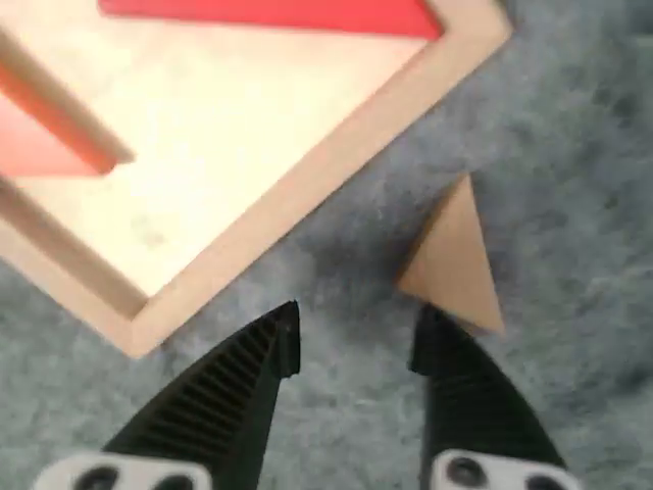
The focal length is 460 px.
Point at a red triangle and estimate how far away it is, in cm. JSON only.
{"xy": [404, 17], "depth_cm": 9.4}
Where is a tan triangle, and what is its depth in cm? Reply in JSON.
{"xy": [447, 273], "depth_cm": 12.0}
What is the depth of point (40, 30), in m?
0.103
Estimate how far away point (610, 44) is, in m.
0.105
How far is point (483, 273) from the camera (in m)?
0.120
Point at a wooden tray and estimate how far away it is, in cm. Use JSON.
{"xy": [246, 123], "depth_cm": 10.9}
